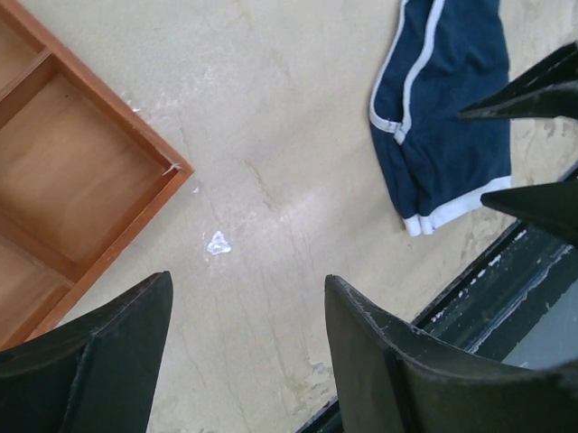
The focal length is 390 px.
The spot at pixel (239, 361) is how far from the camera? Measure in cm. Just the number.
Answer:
30
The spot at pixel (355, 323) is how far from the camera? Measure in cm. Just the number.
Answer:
10
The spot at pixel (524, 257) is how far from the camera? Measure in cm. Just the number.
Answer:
44
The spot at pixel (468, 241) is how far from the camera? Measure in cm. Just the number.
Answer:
40
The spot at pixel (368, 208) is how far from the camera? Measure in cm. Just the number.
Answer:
34
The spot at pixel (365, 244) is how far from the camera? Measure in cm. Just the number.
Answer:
34
